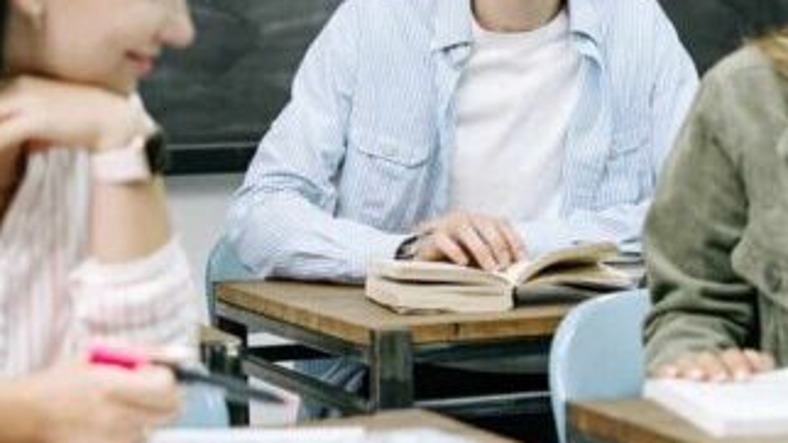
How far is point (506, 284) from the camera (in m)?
3.023
